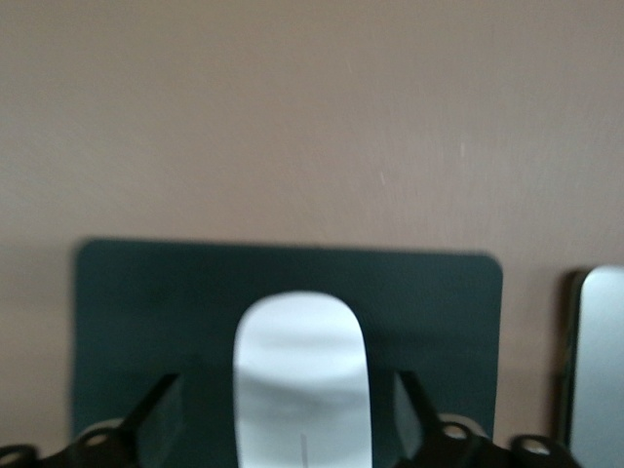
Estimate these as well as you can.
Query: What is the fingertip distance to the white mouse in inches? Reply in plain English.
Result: 0.5 in away.
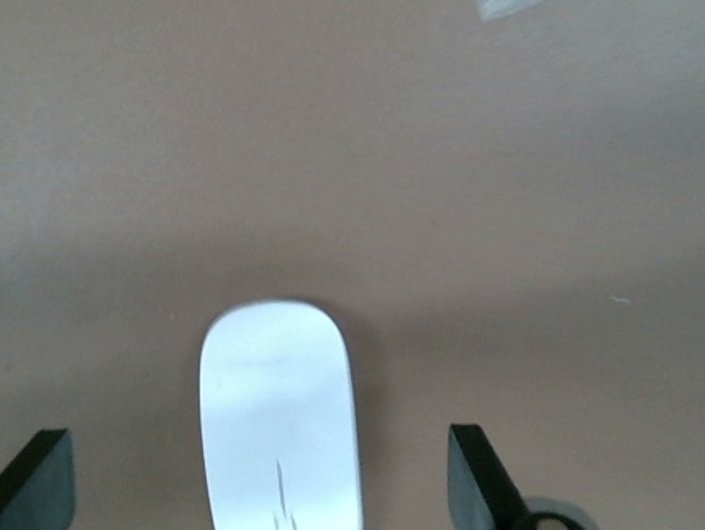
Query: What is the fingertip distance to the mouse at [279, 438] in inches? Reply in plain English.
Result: 3.7 in away.
